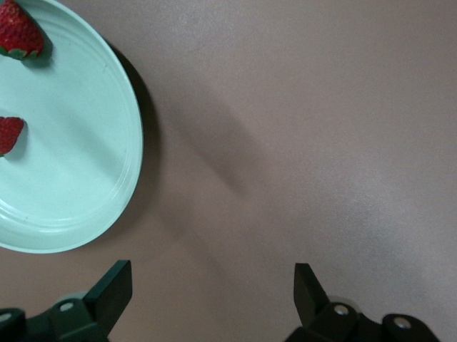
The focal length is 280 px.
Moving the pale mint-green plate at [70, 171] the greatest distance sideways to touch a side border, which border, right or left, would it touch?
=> right
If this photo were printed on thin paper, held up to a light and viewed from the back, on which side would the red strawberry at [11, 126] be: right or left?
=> right
